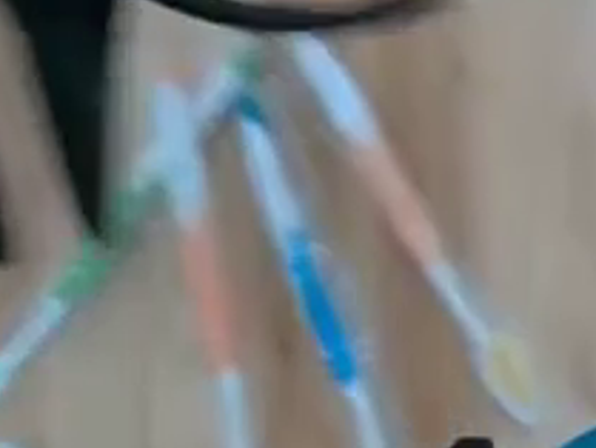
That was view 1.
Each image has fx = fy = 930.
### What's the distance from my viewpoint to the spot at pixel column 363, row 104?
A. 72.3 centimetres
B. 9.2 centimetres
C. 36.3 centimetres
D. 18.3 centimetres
C.

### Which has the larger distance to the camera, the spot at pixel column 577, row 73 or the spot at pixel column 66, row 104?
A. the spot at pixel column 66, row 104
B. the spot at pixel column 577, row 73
B.

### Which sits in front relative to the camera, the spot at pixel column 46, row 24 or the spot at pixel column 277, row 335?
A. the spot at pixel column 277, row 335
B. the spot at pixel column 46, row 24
B.

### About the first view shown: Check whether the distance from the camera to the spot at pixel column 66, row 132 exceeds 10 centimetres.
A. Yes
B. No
A.

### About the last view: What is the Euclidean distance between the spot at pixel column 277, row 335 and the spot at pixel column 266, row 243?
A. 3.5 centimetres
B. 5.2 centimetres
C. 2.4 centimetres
A.

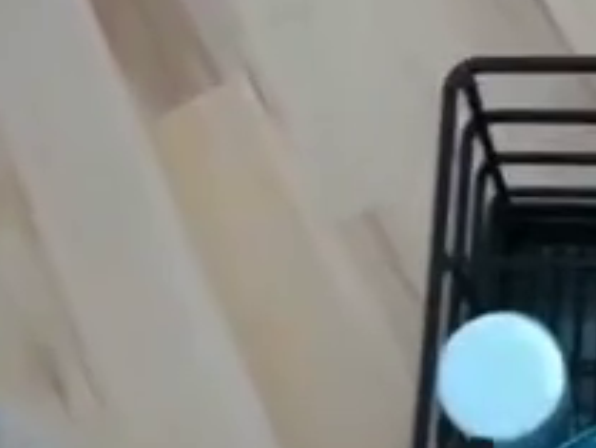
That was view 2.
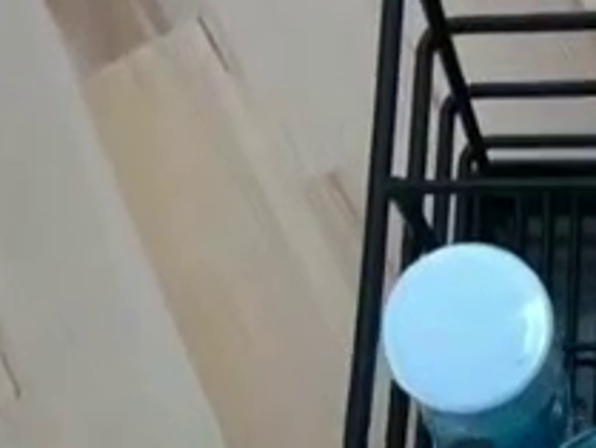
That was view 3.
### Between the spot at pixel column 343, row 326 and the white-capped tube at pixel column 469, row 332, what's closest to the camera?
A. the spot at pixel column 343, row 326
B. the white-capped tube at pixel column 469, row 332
B.

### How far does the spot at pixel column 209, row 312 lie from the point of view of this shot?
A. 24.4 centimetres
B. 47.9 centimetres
A.

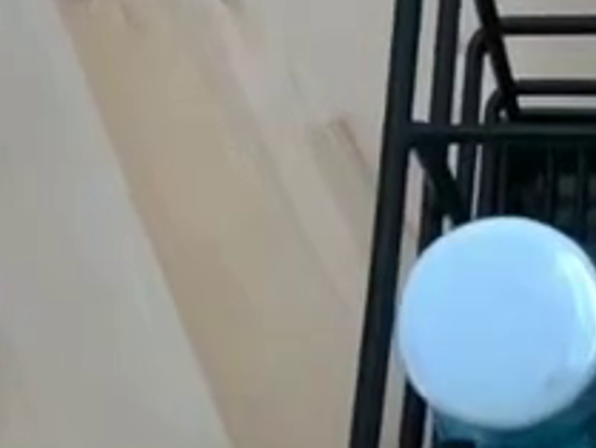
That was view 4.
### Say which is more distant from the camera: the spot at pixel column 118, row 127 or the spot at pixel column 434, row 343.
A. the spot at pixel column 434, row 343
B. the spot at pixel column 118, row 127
B.

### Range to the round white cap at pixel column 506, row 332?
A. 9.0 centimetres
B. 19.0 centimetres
A.

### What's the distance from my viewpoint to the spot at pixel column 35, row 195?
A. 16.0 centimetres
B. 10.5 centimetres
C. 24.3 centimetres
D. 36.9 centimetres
C.

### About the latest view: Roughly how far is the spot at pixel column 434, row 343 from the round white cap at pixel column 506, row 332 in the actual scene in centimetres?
0.7 centimetres

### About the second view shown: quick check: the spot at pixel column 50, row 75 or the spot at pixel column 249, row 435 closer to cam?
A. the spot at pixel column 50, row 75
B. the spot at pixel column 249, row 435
B.

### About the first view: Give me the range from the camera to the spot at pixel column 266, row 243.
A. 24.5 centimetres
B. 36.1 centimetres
B.

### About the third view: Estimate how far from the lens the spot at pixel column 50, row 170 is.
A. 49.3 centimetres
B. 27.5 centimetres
B.

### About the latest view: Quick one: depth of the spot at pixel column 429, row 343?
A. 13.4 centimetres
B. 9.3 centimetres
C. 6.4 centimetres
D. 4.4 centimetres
B.

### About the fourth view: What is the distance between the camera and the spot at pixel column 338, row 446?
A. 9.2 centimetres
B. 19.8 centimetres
B.

